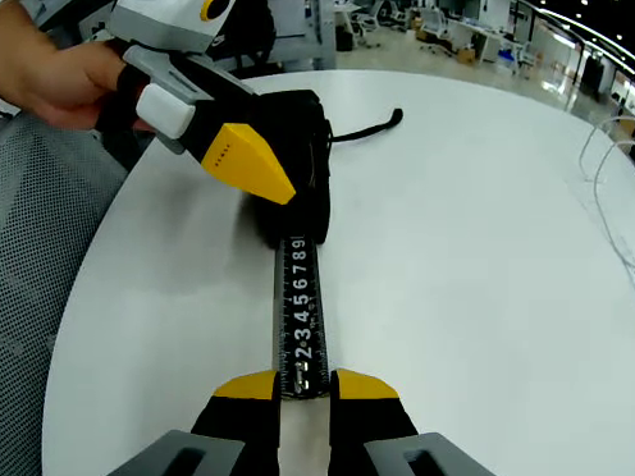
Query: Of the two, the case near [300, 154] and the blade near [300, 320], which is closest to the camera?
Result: the blade
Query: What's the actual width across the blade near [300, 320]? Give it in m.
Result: 0.020 m
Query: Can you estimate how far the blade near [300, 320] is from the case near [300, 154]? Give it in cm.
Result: 9.4 cm
